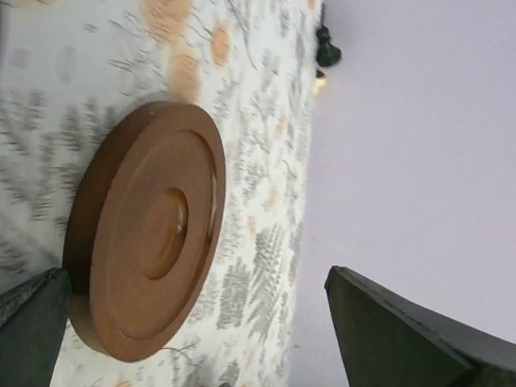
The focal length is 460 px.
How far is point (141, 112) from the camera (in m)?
0.166
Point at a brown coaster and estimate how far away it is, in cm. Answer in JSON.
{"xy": [146, 216], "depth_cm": 17.4}
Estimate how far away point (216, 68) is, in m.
0.222
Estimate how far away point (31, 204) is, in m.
0.133
